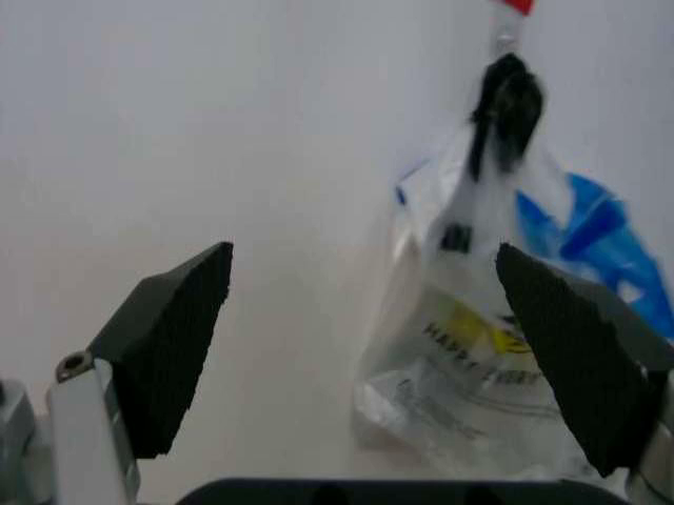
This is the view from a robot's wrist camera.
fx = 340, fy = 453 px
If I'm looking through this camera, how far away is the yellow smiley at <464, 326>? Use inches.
About 19.4 in.
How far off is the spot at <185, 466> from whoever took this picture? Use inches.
Its depth is about 21.2 in.
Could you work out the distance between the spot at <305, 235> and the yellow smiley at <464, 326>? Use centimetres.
About 24.9 cm, straight-line.
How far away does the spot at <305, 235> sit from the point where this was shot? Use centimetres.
It's 48.4 cm away.
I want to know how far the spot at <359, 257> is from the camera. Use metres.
0.494 m or so.
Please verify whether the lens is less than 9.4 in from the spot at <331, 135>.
No.
